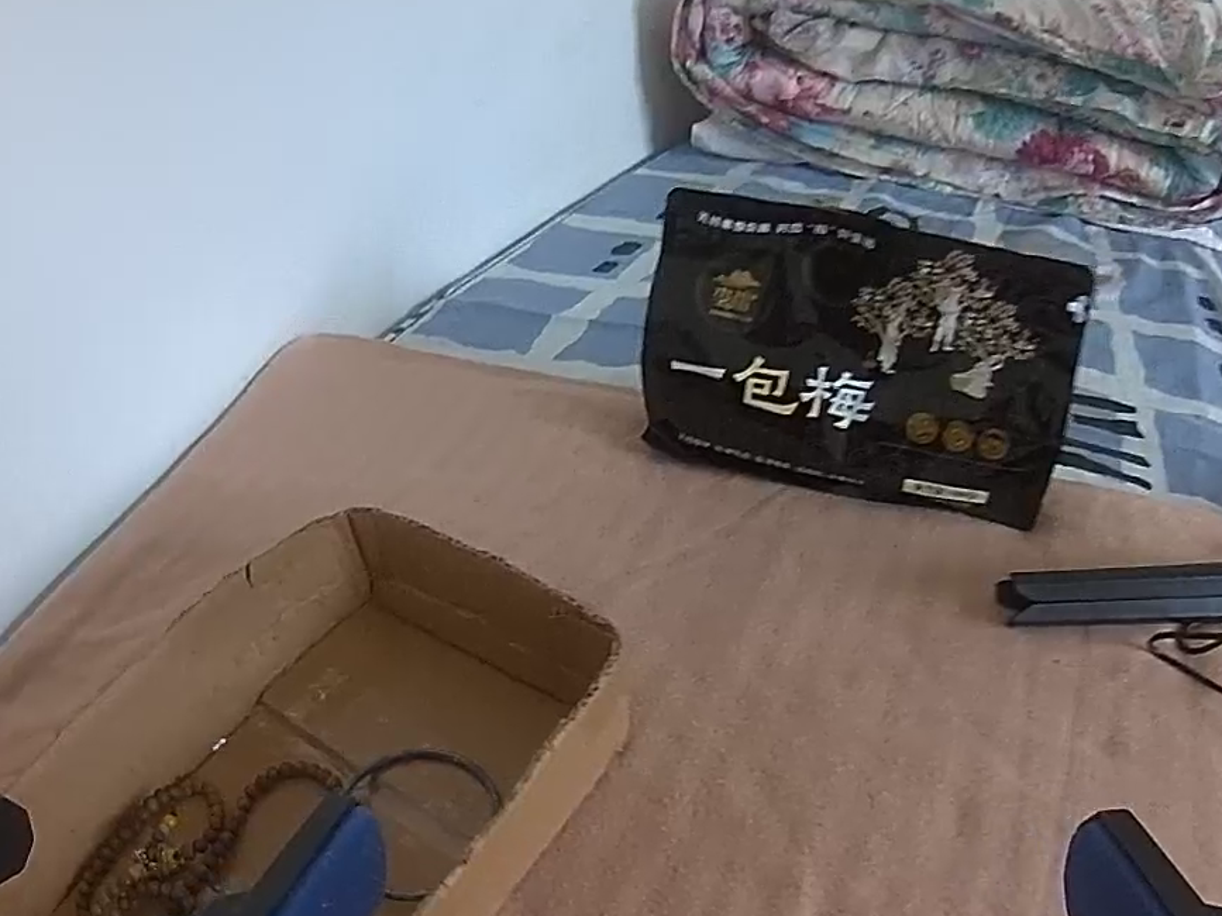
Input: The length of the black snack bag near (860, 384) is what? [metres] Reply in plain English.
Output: Based on the photo, the length of the black snack bag near (860, 384) is estimated at 0.238 m.
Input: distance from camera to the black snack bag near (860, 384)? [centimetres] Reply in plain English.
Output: Relative to the camera, the black snack bag near (860, 384) sits at a depth of 46.1 cm.
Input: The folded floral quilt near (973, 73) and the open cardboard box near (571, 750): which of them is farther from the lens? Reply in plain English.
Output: Looking at the folded floral quilt near (973, 73) and the open cardboard box near (571, 750), the one further back is the folded floral quilt.
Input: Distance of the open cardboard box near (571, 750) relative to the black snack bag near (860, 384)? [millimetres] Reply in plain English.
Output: Measured in 3D, the distance from the black snack bag near (860, 384) to the open cardboard box near (571, 750) is 262 mm.
